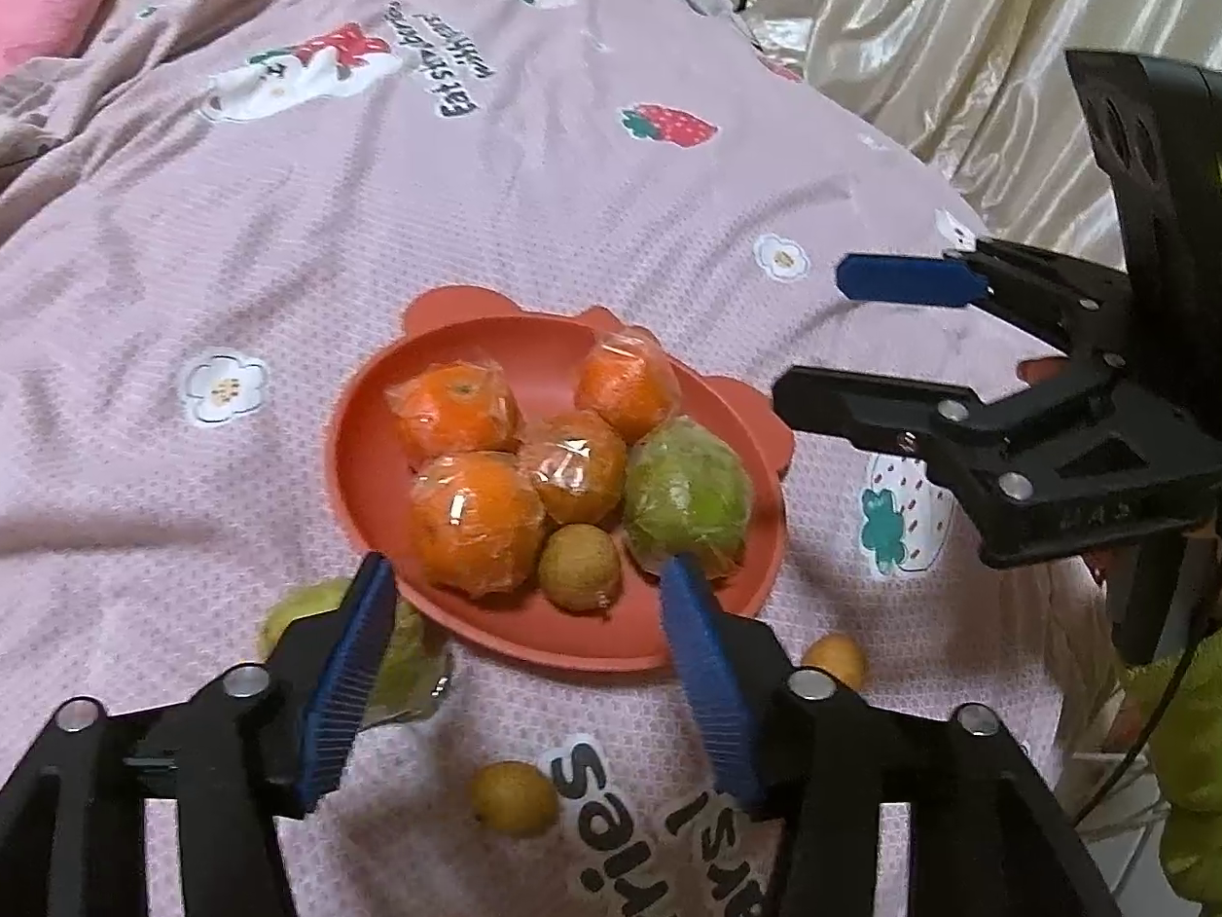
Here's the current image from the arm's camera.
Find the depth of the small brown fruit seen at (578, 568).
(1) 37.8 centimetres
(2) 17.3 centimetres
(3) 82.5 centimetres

2

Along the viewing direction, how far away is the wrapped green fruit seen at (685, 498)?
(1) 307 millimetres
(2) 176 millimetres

2

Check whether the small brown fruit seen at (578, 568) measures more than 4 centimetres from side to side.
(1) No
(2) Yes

1

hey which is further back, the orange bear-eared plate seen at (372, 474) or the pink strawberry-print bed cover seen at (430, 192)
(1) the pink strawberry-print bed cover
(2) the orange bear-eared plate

1

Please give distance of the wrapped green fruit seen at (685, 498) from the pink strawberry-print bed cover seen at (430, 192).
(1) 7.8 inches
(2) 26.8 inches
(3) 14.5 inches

1

